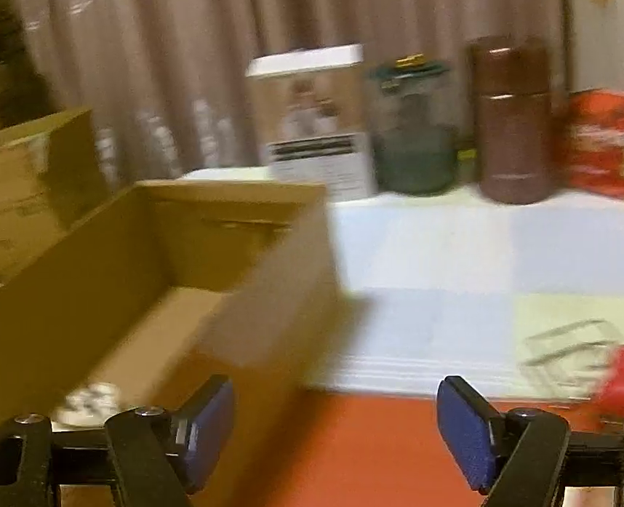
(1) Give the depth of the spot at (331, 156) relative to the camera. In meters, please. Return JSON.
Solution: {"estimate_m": 0.678}
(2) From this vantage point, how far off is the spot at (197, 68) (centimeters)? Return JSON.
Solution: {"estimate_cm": 167.3}
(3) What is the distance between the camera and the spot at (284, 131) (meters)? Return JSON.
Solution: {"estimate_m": 0.666}
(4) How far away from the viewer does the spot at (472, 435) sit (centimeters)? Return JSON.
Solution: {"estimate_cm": 9.9}
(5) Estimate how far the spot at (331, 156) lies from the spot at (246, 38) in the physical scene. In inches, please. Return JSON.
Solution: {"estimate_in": 42.0}
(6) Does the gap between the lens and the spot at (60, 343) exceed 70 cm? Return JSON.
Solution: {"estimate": false}
